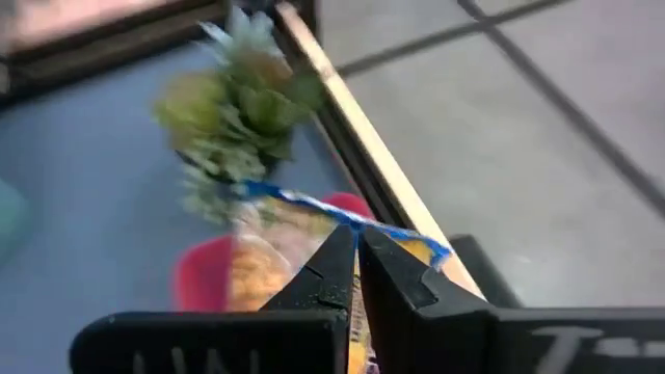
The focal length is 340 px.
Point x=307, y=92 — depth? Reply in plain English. Approximately 0.229 m.
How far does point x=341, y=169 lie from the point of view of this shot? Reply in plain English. Close to 0.305 m.
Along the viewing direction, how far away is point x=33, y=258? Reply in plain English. About 0.281 m.
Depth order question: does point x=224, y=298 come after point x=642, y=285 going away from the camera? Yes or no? No.
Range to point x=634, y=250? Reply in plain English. That's 1.061 m.
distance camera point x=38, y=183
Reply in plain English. 0.314 m.
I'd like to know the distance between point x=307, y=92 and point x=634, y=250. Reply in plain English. Roughly 1.306 m in a straight line.
